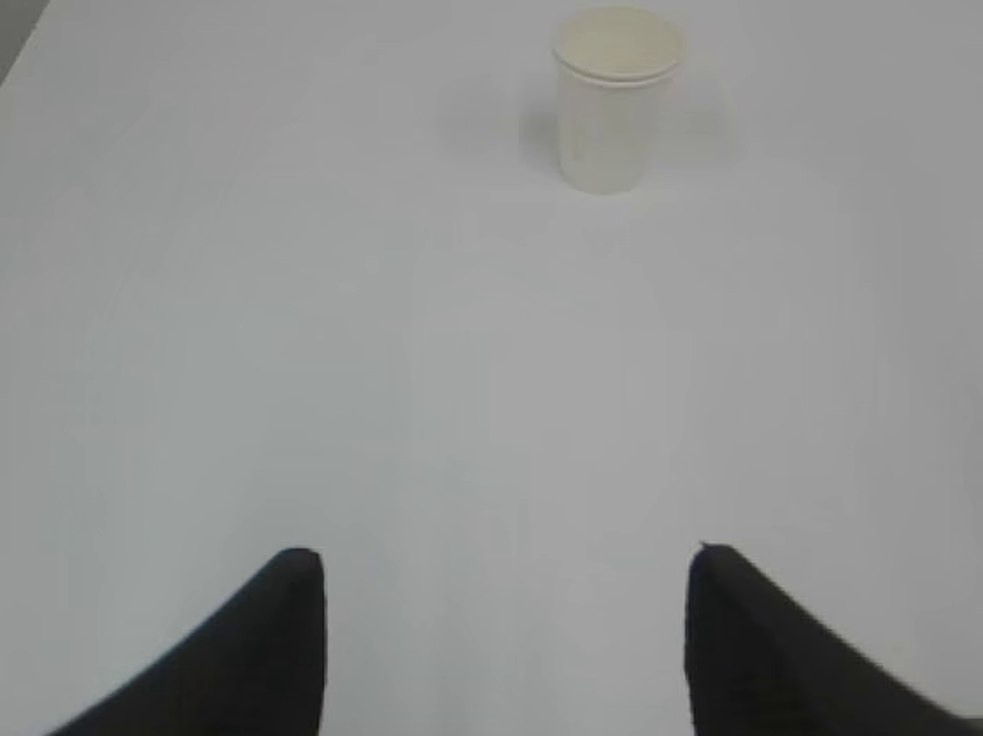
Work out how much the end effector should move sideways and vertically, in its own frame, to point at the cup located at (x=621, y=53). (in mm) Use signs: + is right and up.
[70, 72]

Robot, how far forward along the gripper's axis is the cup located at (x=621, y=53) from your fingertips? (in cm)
43.8

